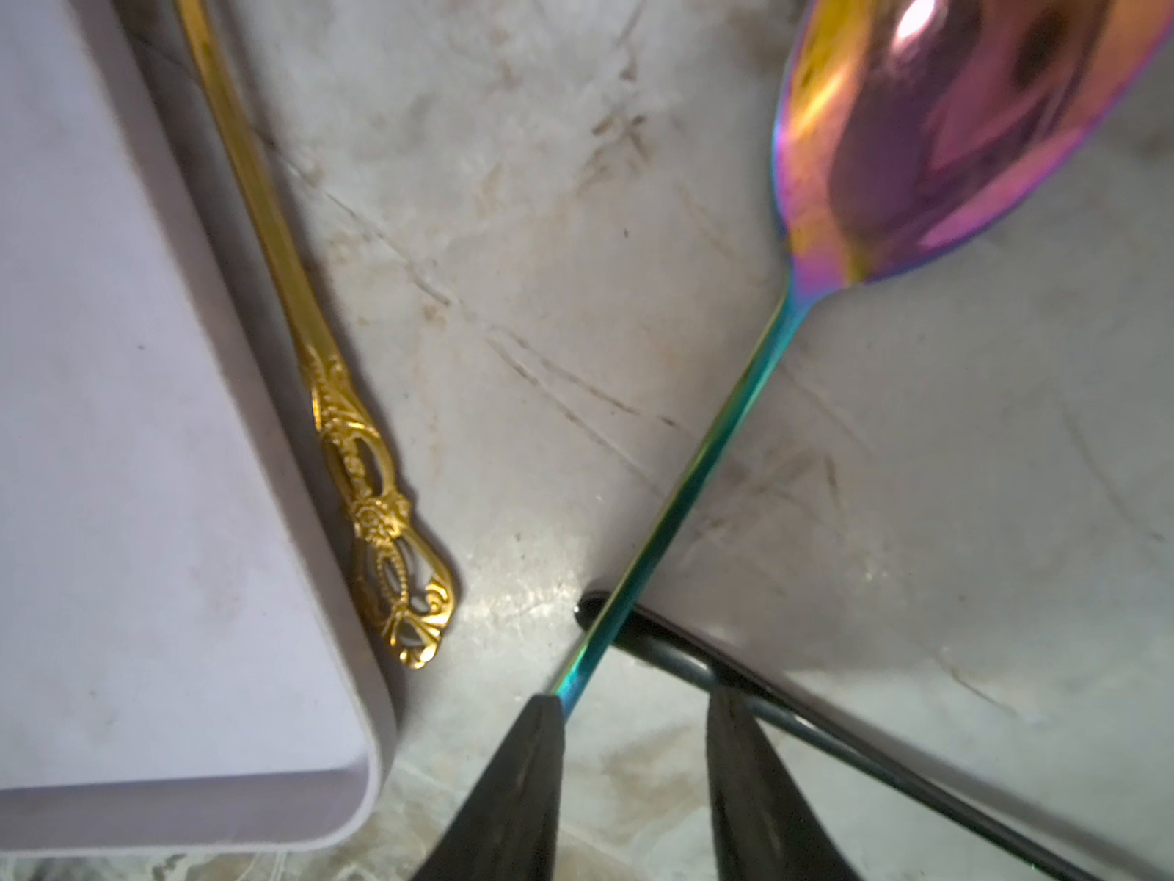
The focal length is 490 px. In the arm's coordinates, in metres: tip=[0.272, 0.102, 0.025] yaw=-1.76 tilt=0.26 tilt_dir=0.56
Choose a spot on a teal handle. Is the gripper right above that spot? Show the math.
Teal handle: at (600, 634)
Where the gripper would land: (650, 669)
Error right in the picture ≈ -0.010 m
Error up in the picture ≈ 0.010 m
Picture right, in the arm's axes = (cos(yaw), sin(yaw)) = (cos(-1.76), sin(-1.76)) = (-0.188, -0.982)
Picture up, in the arm's axes = (-sin(yaw), cos(yaw)) = (0.982, -0.188)
Move = error right × picture right + error up × picture up = -0.010 × (-0.188, -0.982) + 0.010 × (0.982, -0.188) = (0.012, 0.008) m
New position = tip + move = (0.272, 0.102) + (0.012, 0.008) = (0.284, 0.110) m
Distance to move = √(0.012² + 0.008²) = 0.014 m
Lined up (within 0.02 m)? 0.014 < 0.02, so yes
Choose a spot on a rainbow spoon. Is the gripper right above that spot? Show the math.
Rainbow spoon: at (938, 99)
Where the gripper would land: (650, 669)
Error right in the picture ≈ 0.036 m
Error up in the picture ≈ 0.095 m
Picture right, in the arm's axes = (cos(yaw), sin(yaw)) = (cos(-1.76), sin(-1.76)) = (-0.188, -0.982)
Picture up, in the arm's axes = (-sin(yaw), cos(yaw)) = (0.982, -0.188)
Move = error right × picture right + error up × picture up = 0.036 × (-0.188, -0.982) + 0.095 × (0.982, -0.188) = (0.087, -0.053) m
New position = tip + move = (0.272, 0.102) + (0.087, -0.053) = (0.359, 0.049) m
Distance to move = √(0.087² + (-0.053)²) = 0.102 m
Lined up (within 0.02 m)? 0.102 ≥ 0.02, so no
